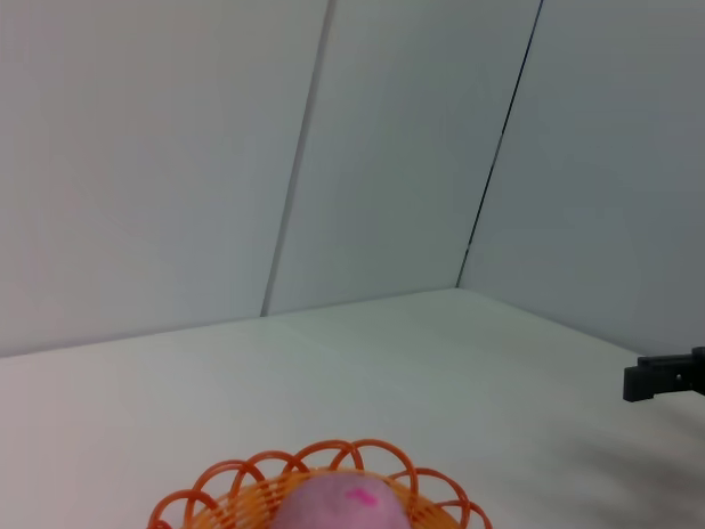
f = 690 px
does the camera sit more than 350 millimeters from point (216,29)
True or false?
True
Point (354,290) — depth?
It's 759 millimeters away.
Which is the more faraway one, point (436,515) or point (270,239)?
point (270,239)
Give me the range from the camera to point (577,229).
Its depth is about 880 millimeters.
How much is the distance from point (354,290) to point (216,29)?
Roughly 341 millimeters in a straight line.
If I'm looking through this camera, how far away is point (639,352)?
Roughly 850 millimeters.
